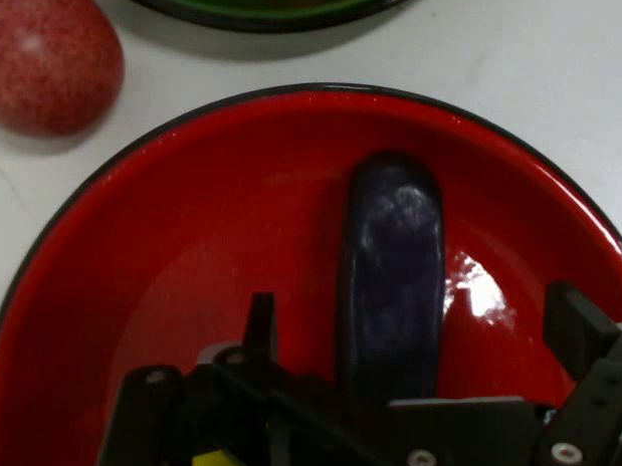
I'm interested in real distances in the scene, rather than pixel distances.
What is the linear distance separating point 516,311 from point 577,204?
0.051 metres

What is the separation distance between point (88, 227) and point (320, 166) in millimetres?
88

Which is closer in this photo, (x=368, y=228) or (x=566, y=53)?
(x=368, y=228)

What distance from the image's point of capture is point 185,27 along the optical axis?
255 millimetres

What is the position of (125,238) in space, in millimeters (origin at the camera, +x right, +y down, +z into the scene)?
(-70, 2, 230)

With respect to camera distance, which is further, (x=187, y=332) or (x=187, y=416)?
(x=187, y=332)

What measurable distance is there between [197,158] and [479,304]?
122mm

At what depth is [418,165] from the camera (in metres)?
0.213

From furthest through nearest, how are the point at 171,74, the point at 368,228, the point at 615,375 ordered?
the point at 171,74, the point at 368,228, the point at 615,375

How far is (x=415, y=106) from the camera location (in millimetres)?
208

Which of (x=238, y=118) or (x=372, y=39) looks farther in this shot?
(x=372, y=39)

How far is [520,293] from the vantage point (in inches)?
9.23

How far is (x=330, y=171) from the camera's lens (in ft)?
0.781

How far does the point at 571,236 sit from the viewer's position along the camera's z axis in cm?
21.3

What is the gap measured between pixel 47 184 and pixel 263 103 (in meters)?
0.102

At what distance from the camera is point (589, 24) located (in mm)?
249

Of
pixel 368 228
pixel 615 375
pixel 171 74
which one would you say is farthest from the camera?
pixel 171 74

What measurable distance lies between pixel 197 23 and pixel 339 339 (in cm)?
12.8

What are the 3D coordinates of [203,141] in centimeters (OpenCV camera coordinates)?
(-3.9, -3.3, 22.0)

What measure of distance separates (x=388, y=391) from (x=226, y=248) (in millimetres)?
86

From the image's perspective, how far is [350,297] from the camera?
0.680 feet

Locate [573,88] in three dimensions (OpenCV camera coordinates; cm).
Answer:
(10.5, -5.8, 24.6)

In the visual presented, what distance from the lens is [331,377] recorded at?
24.0cm
